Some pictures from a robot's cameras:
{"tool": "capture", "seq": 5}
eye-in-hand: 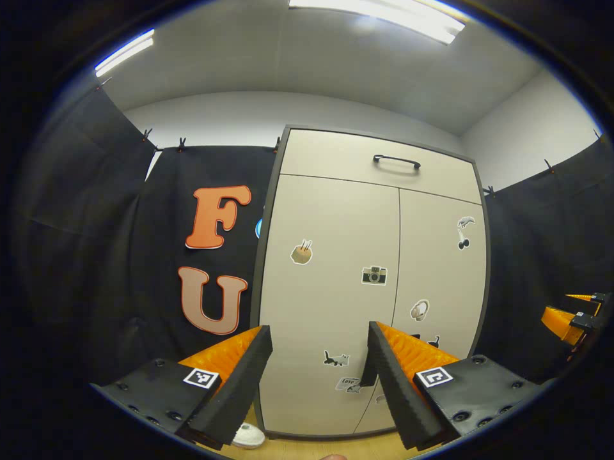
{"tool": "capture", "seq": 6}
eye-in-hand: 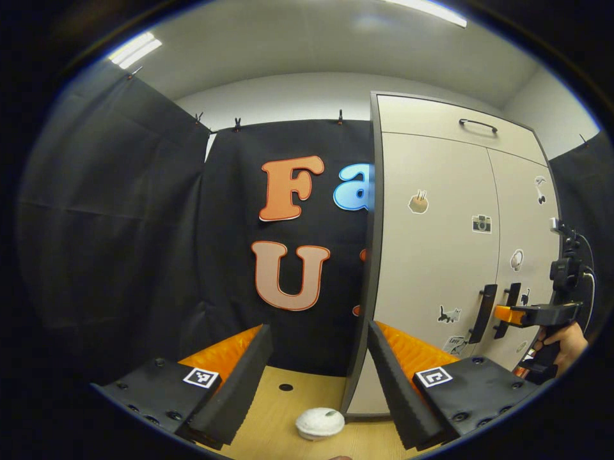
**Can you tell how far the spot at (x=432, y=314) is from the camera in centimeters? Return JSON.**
{"answer_cm": 30.2}

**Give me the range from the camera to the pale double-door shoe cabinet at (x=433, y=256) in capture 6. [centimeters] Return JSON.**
{"answer_cm": 31.7}

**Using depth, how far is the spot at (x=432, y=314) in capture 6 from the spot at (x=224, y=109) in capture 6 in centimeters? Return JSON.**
{"answer_cm": 207.5}

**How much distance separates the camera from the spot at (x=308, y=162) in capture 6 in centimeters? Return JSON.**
{"answer_cm": 87.4}

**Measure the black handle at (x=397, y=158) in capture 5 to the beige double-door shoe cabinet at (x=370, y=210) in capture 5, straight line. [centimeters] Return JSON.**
{"answer_cm": 16.6}

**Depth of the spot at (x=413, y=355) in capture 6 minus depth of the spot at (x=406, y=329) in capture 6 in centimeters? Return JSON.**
{"answer_cm": -23.1}

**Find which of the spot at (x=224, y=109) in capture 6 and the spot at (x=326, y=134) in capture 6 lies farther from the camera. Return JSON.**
{"answer": "spot at (x=224, y=109) in capture 6"}

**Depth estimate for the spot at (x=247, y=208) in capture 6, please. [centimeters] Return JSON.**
{"answer_cm": 88.9}

